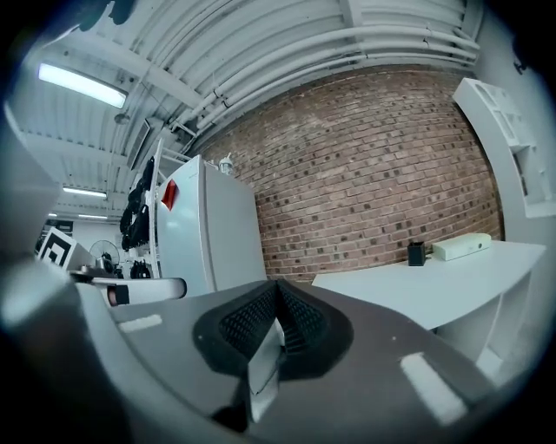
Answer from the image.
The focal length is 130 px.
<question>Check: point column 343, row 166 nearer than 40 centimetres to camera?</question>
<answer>nope</answer>
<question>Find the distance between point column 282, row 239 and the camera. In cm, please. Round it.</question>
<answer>105 centimetres</answer>
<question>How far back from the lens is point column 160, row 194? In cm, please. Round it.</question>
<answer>75 centimetres</answer>
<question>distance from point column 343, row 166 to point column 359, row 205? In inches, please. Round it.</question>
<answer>12 inches</answer>
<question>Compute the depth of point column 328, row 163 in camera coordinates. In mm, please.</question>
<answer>918 millimetres</answer>
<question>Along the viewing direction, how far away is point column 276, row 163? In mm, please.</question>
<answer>1112 millimetres</answer>
